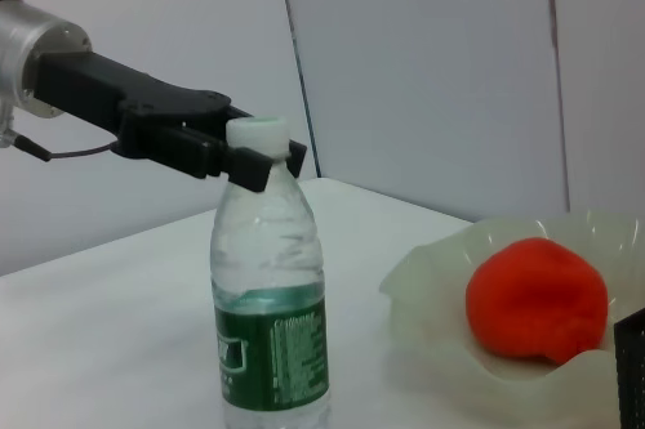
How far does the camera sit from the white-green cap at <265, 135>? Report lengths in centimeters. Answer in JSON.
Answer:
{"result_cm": 39.4}
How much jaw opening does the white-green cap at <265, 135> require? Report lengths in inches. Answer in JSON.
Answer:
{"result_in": 0.7}
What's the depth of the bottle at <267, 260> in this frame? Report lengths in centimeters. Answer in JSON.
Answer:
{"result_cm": 39.6}
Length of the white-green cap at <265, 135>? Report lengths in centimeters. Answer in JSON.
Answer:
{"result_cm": 3.1}
